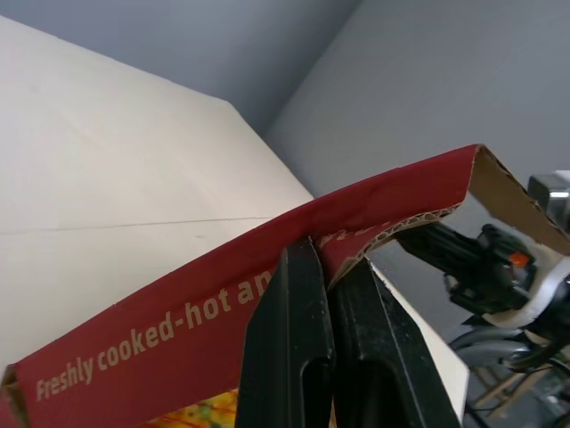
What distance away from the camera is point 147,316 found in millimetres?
122

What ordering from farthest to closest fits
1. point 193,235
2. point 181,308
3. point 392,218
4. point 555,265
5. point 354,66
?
point 354,66 > point 193,235 > point 555,265 > point 181,308 > point 392,218

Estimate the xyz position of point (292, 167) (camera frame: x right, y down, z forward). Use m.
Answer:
(0.021, -0.112, 0.868)

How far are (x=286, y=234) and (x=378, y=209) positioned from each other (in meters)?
0.027

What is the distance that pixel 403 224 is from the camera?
3.16 inches

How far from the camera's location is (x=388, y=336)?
0.061m

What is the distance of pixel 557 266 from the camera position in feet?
0.715

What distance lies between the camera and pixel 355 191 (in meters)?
0.089

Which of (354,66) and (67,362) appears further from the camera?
(354,66)

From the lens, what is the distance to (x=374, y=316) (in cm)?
6.4

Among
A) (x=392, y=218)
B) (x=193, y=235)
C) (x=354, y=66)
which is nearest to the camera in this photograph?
(x=392, y=218)

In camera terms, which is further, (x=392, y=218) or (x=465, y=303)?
(x=465, y=303)

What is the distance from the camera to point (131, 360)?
125 mm

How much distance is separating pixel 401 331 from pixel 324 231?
0.037 m

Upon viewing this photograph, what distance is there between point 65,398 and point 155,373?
55 millimetres

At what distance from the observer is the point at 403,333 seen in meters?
0.062

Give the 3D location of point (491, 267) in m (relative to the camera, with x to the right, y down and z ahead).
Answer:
(0.129, 0.034, 0.217)

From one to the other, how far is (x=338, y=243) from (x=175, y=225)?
36.4 centimetres

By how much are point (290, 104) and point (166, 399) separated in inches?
33.06

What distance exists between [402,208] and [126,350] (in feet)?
0.354

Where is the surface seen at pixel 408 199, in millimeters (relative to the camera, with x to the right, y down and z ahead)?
(29, -3, 81)

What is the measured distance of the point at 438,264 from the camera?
0.755 ft

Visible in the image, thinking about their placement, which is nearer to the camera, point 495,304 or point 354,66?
point 495,304
